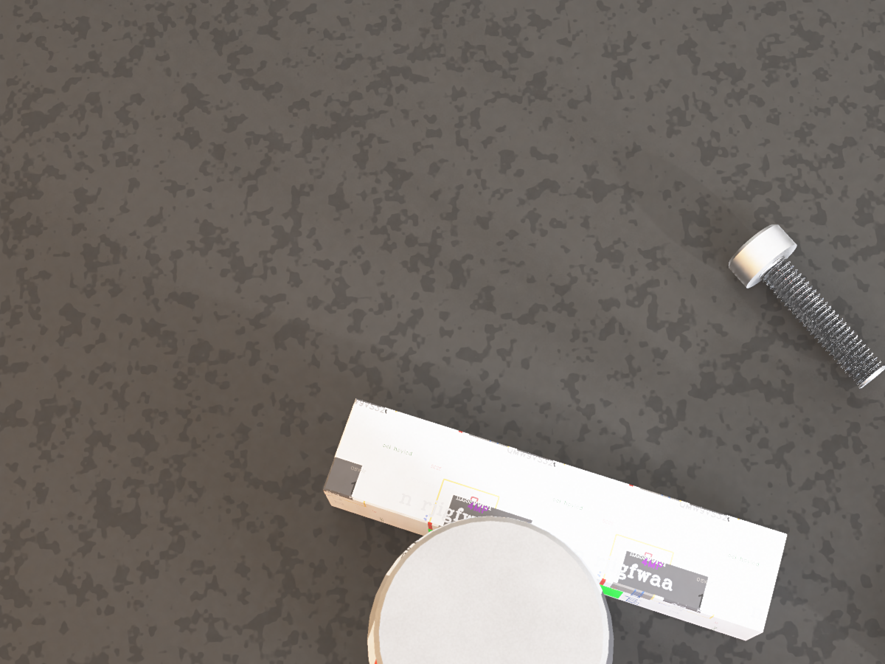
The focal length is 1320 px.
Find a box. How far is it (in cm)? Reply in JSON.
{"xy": [568, 503], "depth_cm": 56.4}
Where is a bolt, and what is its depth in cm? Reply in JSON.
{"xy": [801, 299], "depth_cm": 60.9}
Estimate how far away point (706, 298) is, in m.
0.63
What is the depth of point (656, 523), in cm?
56.1
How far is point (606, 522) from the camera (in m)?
0.56
